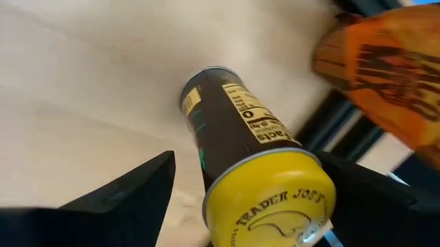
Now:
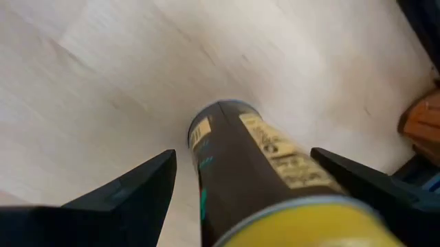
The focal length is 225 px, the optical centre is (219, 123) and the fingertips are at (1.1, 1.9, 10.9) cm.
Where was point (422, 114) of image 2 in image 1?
[325, 53]
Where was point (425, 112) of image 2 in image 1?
[327, 51]
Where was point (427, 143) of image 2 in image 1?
[334, 79]
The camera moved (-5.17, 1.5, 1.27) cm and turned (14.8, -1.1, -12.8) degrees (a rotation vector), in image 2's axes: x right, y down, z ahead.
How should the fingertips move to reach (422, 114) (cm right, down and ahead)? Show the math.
Match in image 1: (325, 53)
Lens distortion: small
Corrected for the turn = (325, 53) rotated by (-14.8, 1.1, 12.8) degrees = (333, 137)
Disparity in x = 333 - 422 = -89 px
Pixels from centre = 333 - 219 = 114 px
Depth = (focal length · move right - pixels from centre · move ahead) / disparity = (225 · (-5.17) - 114 · 1.27) / (-89) = (-1163.25 - 144.78) / (-89) = -1308.03 / (-89) = 14.7 cm
Right of the camera ≈ 13.4 cm
Down from the camera ≈ -0.5 cm
From the fingertips = (right, down, depth) - fingertips = (13.4, -0.5, 14.7) - (1.1, 1.9, 10.9) = (12.3, -2.4, 3.8) cm
Would the fingertips close on that exact spot? no
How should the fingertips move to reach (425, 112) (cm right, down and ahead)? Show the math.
Match in image 1: (327, 51)
Lens distortion: small
Corrected for the turn = (327, 51) rotated by (-14.8, 1.1, 12.8) degrees = (335, 136)
Disparity in x = 335 - 425 = -90 px
Pixels from centre = 335 - 219 = 116 px
Depth = (focal length · move right - pixels from centre · move ahead) / disparity = (225 · (-5.17) - 116 · 1.27) / (-90) = (-1163.25 - 147.32) / (-90) = -1310.57 / (-90) = 14.6 cm
Right of the camera = (x - centre x) · depth / focal length = (425 - 219) · 14.6 / 225 = 13.4 cm
Down from the camera = (y - centre y) · depth / focal length = (112 - 123) · 14.6 / 225 = -0.7 cm
From the fingertips = (right, down, depth) - fingertips = (13.4, -0.7, 14.6) - (1.1, 1.9, 10.9) = (12.3, -2.6, 3.7) cm
Would the fingertips close on that exact spot? no
